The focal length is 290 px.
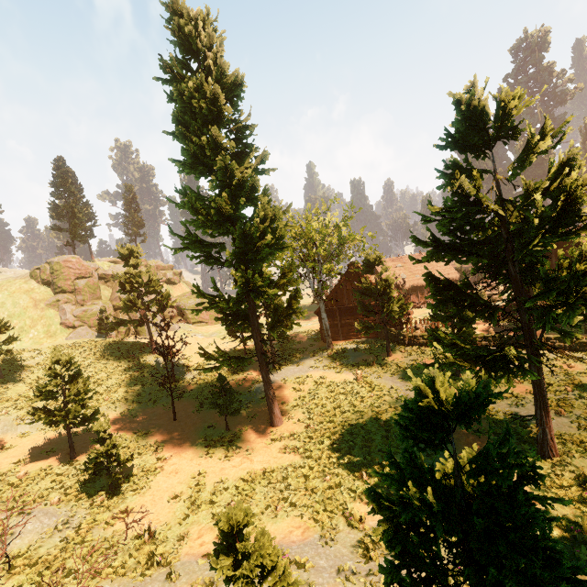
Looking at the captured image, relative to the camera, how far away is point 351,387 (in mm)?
20391

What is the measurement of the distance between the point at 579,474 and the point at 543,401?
2396 mm

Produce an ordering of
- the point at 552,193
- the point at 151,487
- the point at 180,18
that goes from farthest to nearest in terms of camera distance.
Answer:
the point at 180,18 > the point at 151,487 > the point at 552,193

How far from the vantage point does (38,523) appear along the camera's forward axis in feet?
38.9

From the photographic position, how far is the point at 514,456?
3818 millimetres

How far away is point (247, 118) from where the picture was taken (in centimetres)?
1652

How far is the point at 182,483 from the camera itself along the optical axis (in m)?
14.6

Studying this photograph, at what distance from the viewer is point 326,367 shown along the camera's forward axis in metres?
24.3

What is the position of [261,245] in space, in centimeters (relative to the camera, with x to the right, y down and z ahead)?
(-162, -246, 1499)

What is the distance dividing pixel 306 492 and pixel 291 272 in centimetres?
1168

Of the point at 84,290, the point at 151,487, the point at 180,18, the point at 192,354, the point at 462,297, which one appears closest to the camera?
the point at 462,297

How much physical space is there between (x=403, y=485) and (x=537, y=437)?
10903 millimetres

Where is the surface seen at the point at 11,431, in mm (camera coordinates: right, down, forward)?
(-18558, 9083, 19312)

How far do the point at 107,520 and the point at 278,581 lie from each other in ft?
34.0

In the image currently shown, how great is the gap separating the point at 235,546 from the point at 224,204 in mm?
12594

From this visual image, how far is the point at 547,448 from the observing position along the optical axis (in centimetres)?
1120

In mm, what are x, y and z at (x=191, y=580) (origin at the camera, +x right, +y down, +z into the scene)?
(-3177, 8904, 9117)

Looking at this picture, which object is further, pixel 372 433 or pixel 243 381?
pixel 243 381

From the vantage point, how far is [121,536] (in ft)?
38.5

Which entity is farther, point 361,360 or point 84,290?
point 84,290

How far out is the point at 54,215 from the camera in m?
43.4

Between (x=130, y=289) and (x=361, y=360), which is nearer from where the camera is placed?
(x=361, y=360)

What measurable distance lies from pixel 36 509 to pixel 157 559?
707 cm
